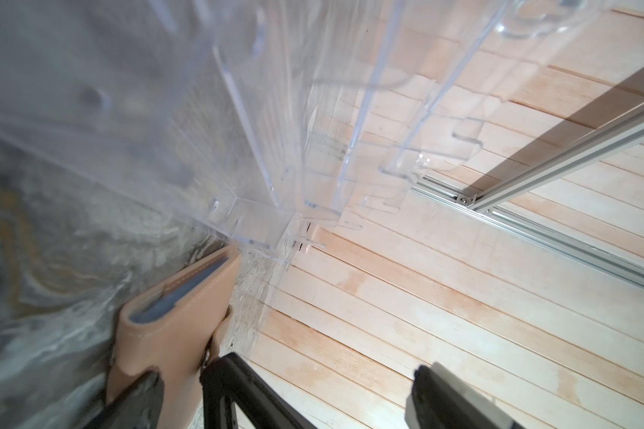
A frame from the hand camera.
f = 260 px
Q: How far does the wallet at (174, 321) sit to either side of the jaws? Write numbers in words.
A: Left forty-three millimetres.
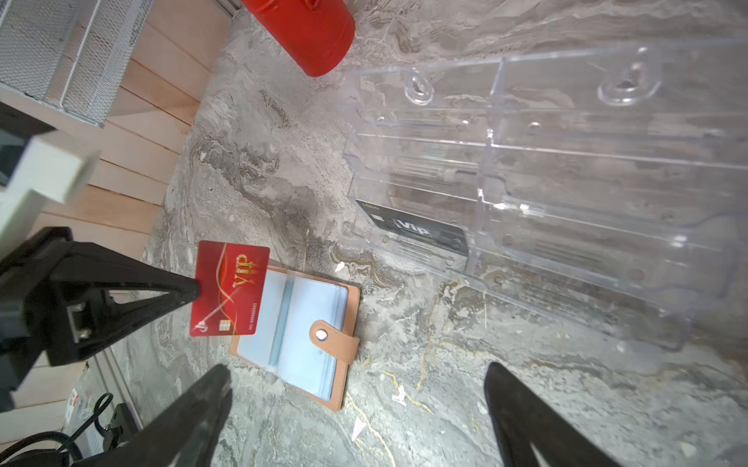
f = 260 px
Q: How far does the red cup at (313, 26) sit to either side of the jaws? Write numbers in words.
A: Left fifty-six millimetres.
